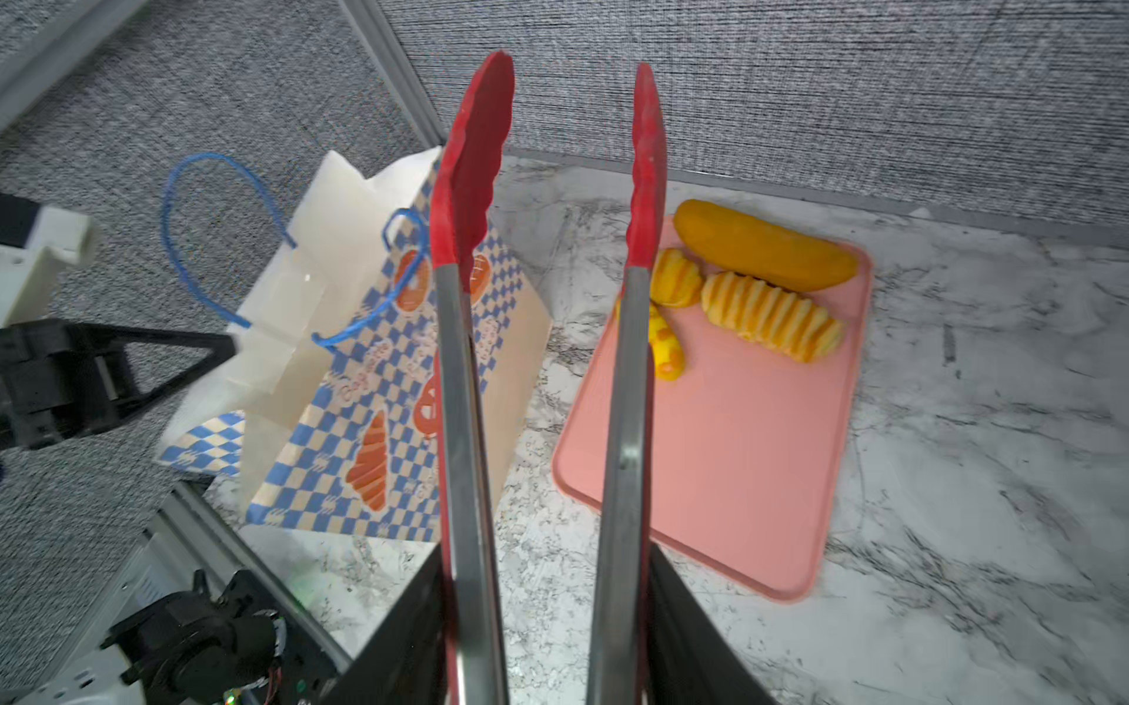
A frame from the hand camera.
Q: Which direction in the image, down or up, should the pink tray at (745, 439) be moved toward the ridged roll at (771, 318)?
A: up
Q: Does the ridged roll at (771, 318) exceed the width that fits between gripper fingers opened to 0.05 meters? Yes or no?
A: yes
Q: If the robot picked up the pink tray at (745, 439) and carried it over to the long loaf at (762, 254), would it move up or down in the image?
A: up
